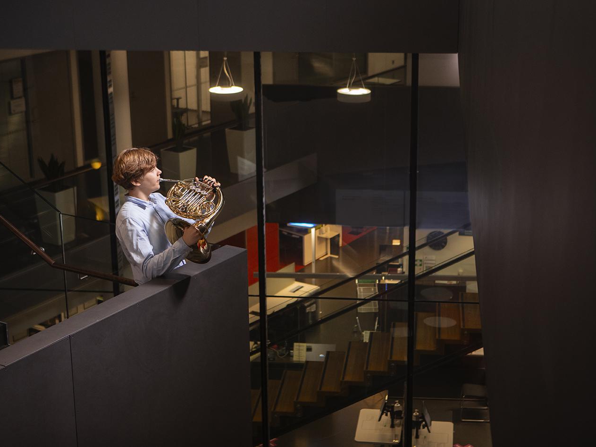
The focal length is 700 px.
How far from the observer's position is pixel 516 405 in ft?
4.56

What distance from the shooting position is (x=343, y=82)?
592cm

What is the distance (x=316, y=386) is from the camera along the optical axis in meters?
6.76

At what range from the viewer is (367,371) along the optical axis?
668 centimetres

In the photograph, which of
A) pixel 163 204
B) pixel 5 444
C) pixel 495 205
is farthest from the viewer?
pixel 163 204

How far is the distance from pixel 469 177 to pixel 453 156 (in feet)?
8.91

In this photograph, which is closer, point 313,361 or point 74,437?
point 74,437

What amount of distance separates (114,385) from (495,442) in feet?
4.99

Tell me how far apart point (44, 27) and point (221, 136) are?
5.59 feet

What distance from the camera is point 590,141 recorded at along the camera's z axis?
727 millimetres

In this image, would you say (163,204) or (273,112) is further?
(273,112)

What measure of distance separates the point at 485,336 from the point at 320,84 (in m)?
4.07

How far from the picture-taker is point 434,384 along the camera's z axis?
6.62 m

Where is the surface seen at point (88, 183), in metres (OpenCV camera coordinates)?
(-1.98, -0.38, 6.57)

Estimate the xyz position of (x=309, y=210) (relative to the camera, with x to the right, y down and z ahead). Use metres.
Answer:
(0.11, -0.12, 6.34)

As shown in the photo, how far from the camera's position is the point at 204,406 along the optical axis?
340 cm

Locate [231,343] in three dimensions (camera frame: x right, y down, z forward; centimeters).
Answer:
(-34, 61, 355)

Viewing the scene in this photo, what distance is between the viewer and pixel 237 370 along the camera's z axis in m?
3.66

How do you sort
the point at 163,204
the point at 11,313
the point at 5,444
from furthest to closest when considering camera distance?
the point at 11,313 > the point at 163,204 > the point at 5,444

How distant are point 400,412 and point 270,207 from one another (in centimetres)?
238

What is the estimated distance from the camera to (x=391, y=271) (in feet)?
21.1

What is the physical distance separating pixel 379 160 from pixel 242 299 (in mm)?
2897

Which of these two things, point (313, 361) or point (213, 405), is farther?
point (313, 361)
